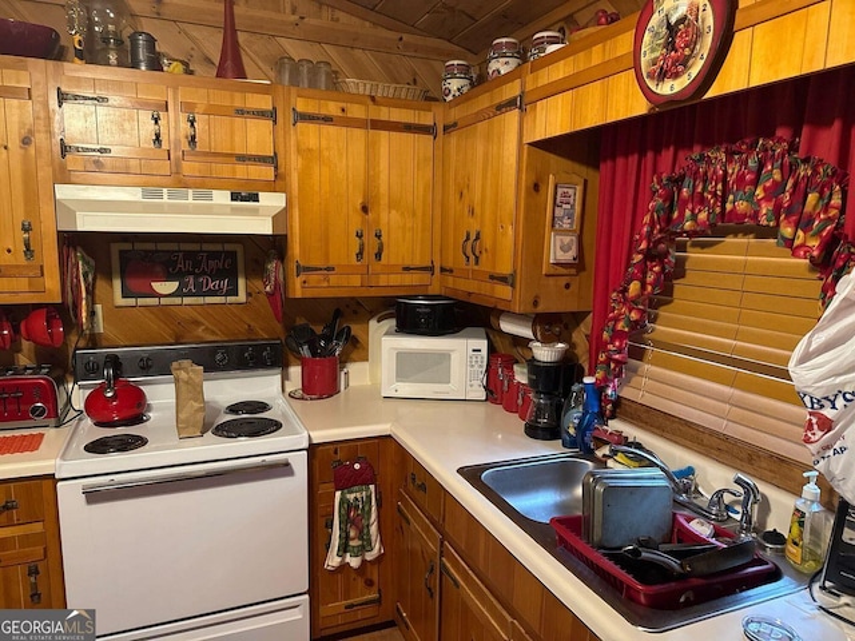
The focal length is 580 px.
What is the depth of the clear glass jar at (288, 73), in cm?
235.7
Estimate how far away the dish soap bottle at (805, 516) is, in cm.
126.9
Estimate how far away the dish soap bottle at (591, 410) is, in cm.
190.2
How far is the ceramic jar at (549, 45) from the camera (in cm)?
191.9
